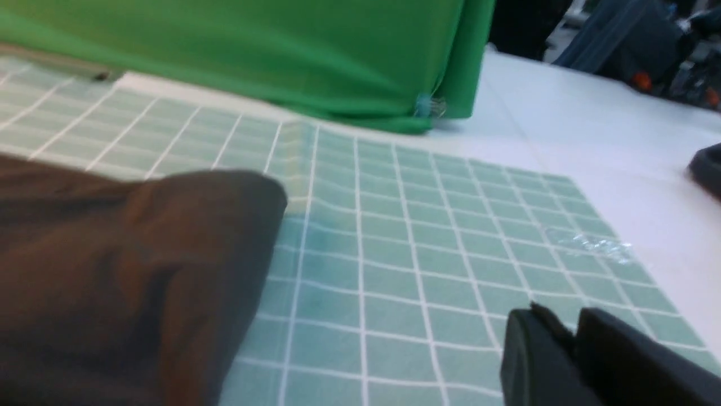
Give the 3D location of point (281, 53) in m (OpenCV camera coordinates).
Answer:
(-0.113, -0.201, 0.649)

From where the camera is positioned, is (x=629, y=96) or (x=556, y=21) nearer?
(x=629, y=96)

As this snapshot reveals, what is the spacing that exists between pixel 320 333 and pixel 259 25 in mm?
434

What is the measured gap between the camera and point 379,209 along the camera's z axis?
1.646ft

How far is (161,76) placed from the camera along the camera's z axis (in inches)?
25.71

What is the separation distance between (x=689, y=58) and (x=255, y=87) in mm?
1014

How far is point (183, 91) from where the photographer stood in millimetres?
638

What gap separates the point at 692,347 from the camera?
42.6cm

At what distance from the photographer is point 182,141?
531 mm

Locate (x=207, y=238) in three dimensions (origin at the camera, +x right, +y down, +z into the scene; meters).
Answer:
(-0.102, 0.016, 0.320)

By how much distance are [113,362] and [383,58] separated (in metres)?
0.513

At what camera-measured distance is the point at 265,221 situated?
0.361 metres

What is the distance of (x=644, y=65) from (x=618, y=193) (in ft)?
2.271

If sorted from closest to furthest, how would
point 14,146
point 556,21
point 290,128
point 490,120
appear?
point 14,146 < point 290,128 < point 490,120 < point 556,21

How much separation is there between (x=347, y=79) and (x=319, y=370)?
44.4cm

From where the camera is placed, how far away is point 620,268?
50.9 cm

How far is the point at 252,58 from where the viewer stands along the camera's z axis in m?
0.651

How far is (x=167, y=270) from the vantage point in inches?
11.37

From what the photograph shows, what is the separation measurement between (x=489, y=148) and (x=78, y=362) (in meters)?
0.583

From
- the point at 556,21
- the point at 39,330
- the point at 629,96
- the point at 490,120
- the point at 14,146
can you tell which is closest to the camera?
the point at 39,330

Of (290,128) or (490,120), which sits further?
(490,120)

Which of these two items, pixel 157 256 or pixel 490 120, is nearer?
pixel 157 256

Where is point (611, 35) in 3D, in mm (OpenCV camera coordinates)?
(578, -424, 1235)
